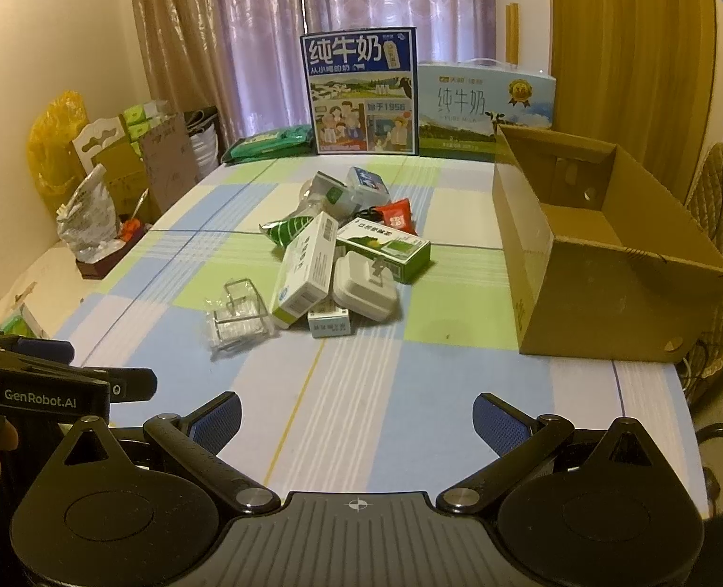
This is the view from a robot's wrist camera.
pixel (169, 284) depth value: 443 mm
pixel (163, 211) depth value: 1208 mm
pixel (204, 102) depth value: 1587 mm
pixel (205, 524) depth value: 44 mm
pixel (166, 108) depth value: 1288 mm
